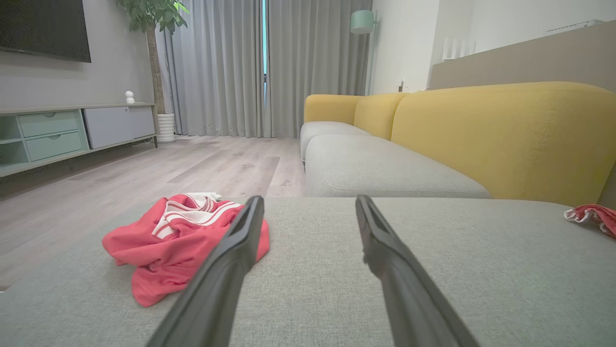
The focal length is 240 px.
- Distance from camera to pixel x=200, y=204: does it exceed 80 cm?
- no
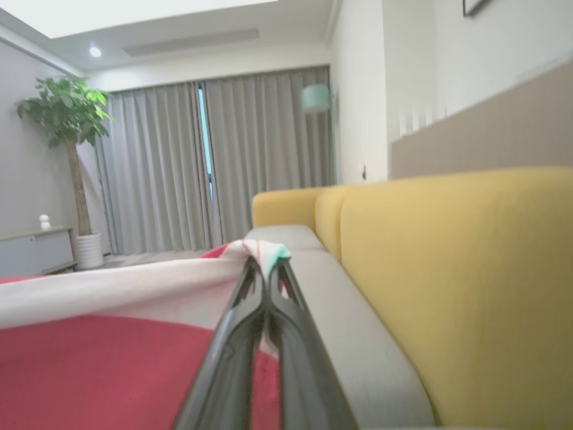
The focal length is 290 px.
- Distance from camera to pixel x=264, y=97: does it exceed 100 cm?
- yes
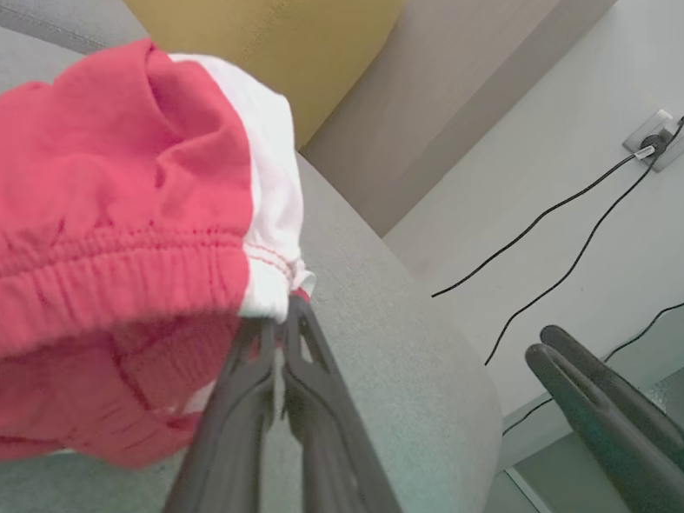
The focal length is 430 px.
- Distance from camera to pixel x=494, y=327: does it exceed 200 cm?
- no
